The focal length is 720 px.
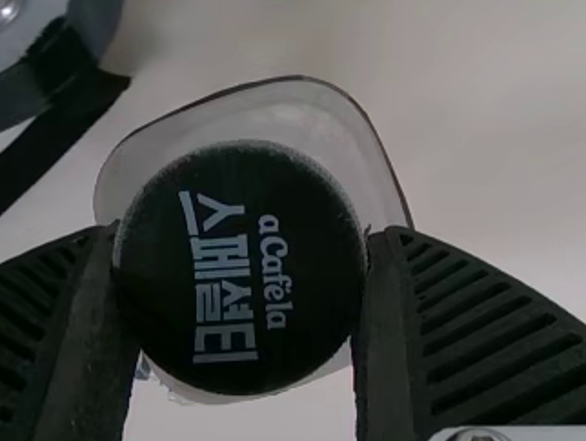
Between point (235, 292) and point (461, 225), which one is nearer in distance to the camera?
point (235, 292)

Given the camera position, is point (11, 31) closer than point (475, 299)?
No

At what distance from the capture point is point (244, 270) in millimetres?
106

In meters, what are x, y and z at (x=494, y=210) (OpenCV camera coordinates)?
(0.094, -0.005, 0.335)

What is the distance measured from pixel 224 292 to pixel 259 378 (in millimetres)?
14

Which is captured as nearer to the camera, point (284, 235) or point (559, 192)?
point (284, 235)

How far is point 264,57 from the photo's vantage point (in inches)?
13.82

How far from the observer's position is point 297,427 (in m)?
0.337

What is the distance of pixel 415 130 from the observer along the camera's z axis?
34.1 cm

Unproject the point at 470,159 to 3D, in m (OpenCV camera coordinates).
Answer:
(0.084, -0.029, 0.337)

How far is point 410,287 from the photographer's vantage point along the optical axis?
4.04 inches

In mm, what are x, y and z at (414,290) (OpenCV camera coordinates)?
(17, 10, 103)

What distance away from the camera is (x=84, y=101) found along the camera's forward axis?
331 millimetres

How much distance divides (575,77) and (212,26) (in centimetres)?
17.8

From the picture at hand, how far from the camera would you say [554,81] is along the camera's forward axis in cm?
33.6

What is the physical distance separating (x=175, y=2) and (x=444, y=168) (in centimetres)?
15.7

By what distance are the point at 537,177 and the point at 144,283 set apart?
0.267 meters

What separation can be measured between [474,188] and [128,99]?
0.574 feet

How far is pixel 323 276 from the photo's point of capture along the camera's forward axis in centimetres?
10.6

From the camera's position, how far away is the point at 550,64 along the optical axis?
1.103ft

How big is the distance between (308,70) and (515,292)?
0.264 metres
